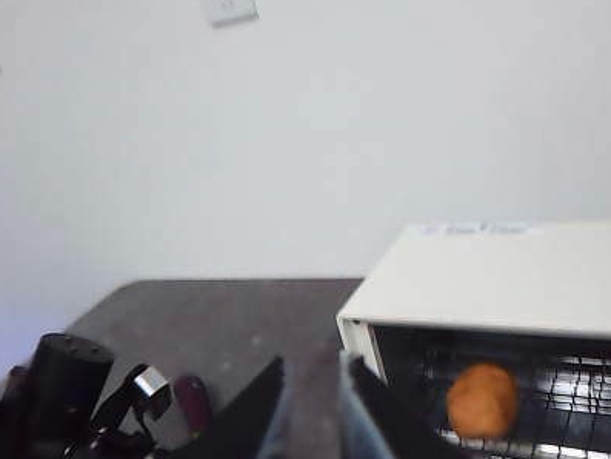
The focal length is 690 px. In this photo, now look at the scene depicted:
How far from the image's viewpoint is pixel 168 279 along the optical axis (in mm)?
1383

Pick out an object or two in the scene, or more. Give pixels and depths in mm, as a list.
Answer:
- potato (484,399): 672 mm
- oven (557,274): 670 mm

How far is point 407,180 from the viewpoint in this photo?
1.08 metres

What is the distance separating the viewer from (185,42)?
1125 millimetres

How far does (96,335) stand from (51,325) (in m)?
0.40

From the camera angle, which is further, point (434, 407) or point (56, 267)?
point (56, 267)

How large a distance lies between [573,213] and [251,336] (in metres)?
0.52

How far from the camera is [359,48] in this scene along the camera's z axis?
101.3 cm

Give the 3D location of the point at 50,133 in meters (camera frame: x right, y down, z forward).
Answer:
(-0.481, -0.181, 1.328)

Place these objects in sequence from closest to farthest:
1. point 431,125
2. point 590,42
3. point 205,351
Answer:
1. point 590,42
2. point 431,125
3. point 205,351

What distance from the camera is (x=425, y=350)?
0.82 meters

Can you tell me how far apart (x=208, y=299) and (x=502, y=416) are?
70.1 cm

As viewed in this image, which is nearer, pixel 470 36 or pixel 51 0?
pixel 470 36

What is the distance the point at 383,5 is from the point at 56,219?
0.82 m

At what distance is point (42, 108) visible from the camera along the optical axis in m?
1.31

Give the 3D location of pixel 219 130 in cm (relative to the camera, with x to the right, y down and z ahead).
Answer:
(-14.5, -16.8, 117.8)

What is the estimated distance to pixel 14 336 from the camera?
65.40 inches

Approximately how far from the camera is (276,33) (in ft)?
3.46
